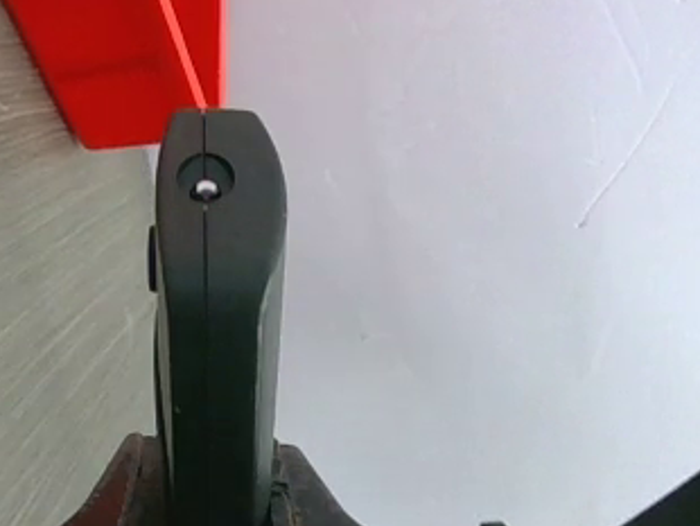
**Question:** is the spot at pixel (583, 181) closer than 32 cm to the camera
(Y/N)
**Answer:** N

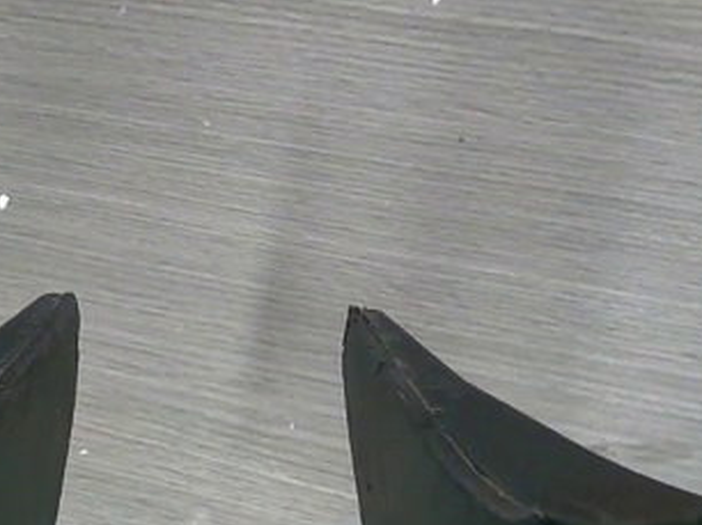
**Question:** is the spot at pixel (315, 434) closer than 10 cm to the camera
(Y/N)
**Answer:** N

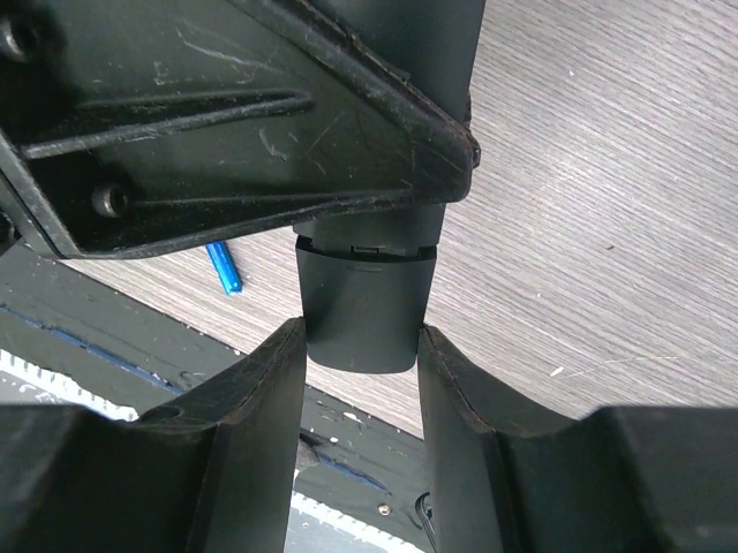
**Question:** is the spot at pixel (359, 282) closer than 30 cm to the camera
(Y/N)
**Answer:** Y

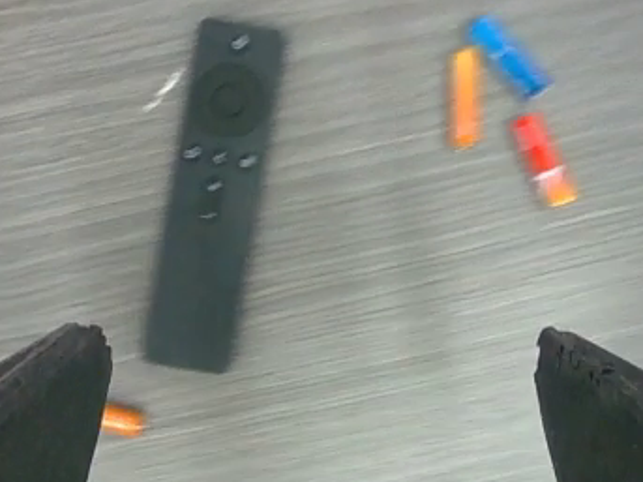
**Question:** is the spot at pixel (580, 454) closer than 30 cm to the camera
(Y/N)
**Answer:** Y

